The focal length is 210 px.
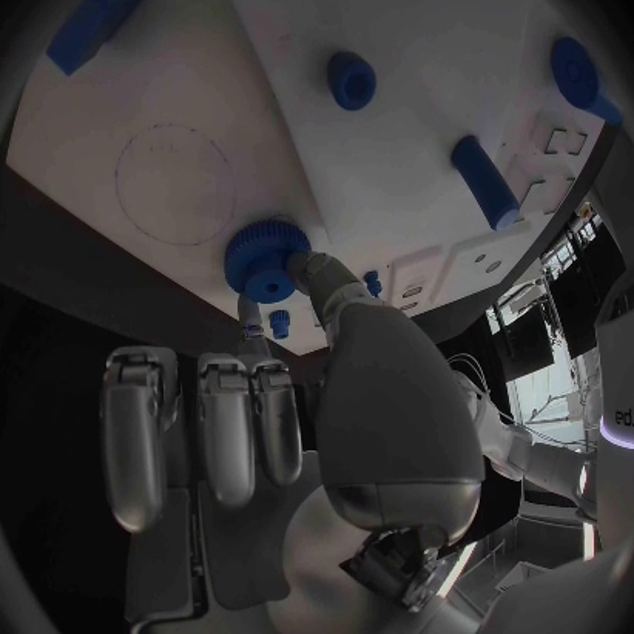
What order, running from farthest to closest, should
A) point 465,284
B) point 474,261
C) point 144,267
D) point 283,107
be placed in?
1. point 465,284
2. point 474,261
3. point 144,267
4. point 283,107

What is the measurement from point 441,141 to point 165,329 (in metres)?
0.26

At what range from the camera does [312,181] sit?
8.6 cm

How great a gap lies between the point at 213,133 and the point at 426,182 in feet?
0.34

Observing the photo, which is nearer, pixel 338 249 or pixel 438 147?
pixel 438 147

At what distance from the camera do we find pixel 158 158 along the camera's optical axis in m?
0.06

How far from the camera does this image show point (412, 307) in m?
0.27

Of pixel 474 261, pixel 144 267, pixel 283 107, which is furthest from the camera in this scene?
pixel 474 261

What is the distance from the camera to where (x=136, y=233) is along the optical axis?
0.09m

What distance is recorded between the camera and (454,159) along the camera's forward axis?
0.08m

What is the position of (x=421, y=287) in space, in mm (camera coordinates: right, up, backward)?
(119, 28, -219)

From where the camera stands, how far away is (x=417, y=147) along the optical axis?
7.7 cm

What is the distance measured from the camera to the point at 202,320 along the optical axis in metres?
0.19

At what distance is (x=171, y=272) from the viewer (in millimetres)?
122

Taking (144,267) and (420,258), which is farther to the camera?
(420,258)

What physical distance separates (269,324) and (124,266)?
0.494 ft

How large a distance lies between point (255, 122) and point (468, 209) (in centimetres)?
15.9

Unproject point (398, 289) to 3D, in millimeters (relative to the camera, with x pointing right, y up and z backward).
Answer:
(86, 24, -209)

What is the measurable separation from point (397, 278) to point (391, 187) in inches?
4.12

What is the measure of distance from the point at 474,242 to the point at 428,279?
0.06 meters

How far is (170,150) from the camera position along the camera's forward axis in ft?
0.21

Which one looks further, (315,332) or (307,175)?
(315,332)

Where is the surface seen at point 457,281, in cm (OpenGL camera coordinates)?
(17.8, 3.8, -22.8)
